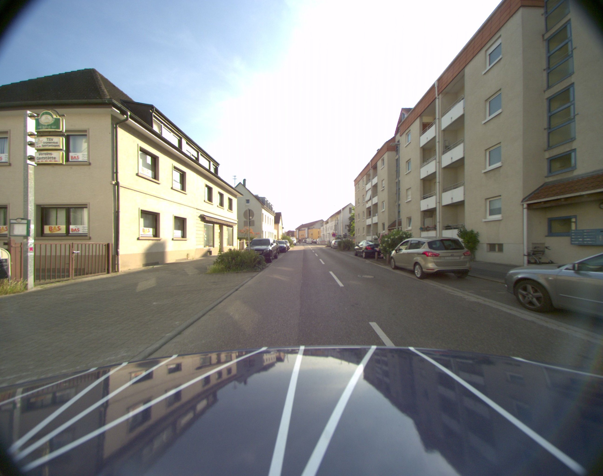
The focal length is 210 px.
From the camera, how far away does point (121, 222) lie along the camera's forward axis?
955 cm

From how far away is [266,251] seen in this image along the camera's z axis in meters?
13.4

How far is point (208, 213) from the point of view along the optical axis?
1787 centimetres

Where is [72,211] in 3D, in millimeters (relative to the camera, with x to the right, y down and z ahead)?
(-10336, -1281, 9531)

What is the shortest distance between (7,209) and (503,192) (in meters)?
23.0

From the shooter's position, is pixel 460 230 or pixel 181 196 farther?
pixel 460 230

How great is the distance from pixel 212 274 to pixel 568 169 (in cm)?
1718

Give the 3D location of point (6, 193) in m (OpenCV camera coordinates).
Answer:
(-12.75, -2.04, 9.12)

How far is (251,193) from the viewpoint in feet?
130

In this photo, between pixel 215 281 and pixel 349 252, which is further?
pixel 349 252

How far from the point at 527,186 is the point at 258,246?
14413 mm

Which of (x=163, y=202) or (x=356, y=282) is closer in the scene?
(x=356, y=282)

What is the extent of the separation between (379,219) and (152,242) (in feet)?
83.1

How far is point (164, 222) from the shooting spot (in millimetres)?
12385

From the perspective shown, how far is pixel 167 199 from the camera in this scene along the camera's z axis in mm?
12767

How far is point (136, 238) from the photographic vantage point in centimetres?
1035

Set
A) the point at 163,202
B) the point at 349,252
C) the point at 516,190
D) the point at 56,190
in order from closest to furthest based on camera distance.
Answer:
the point at 56,190, the point at 516,190, the point at 163,202, the point at 349,252

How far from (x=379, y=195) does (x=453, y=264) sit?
2304cm

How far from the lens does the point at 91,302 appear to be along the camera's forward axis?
18.5ft

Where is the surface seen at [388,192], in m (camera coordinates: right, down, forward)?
(10.38, -5.83, 25.53)

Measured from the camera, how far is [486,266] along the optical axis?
11.5 meters

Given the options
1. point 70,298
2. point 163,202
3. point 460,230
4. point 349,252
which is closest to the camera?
point 70,298

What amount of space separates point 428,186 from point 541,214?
385 inches
